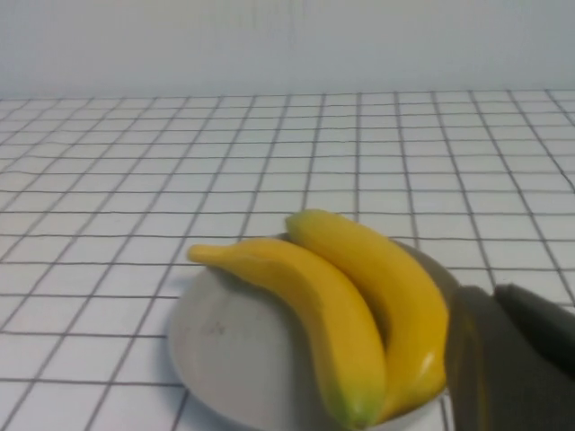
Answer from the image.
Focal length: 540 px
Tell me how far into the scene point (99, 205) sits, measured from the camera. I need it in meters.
~0.540 m
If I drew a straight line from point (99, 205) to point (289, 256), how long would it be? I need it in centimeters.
~25.5 cm
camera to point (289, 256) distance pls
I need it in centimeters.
~37.2 cm
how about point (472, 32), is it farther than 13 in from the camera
Yes
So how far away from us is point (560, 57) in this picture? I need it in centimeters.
~69.9 cm
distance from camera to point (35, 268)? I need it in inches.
~17.8 in
